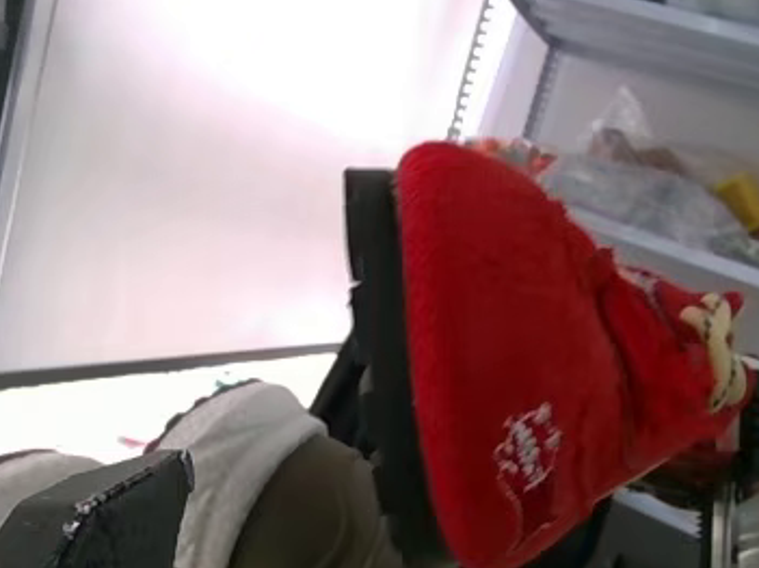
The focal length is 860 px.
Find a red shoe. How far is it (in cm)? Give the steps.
Location: (539, 374)
Endpoints: (537, 186), (567, 530)
Size in the image = √((567 - 537)² + (530 - 186)²) = 345 px
True size ≈ 6.1 cm
Depth = focal length × true size / size in the image = 860 × 6.1 / 345 = 15.2 cm
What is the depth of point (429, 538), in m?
0.14
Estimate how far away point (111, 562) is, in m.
0.08
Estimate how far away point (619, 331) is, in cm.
16.8
